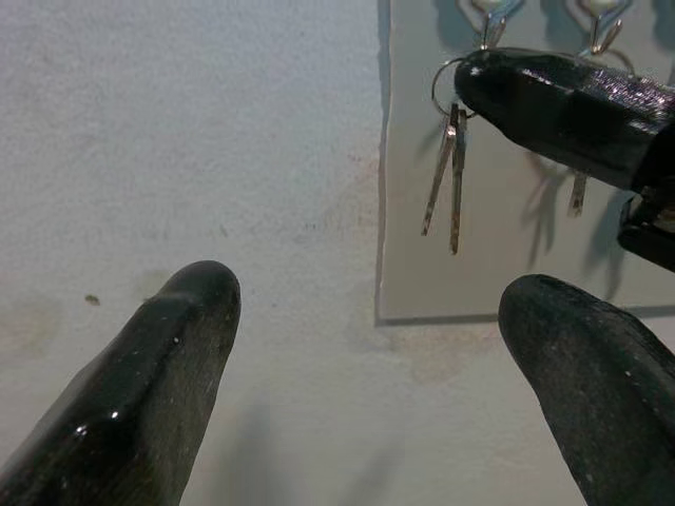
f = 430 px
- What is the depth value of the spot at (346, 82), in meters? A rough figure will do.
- ~0.24 meters.
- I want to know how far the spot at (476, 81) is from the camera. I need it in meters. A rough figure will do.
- ~0.13 meters.
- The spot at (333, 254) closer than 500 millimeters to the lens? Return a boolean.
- True
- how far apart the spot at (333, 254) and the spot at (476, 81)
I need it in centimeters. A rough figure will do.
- ~16 centimeters.
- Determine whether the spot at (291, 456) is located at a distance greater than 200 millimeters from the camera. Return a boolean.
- True
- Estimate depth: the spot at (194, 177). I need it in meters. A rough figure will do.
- ~0.25 meters.
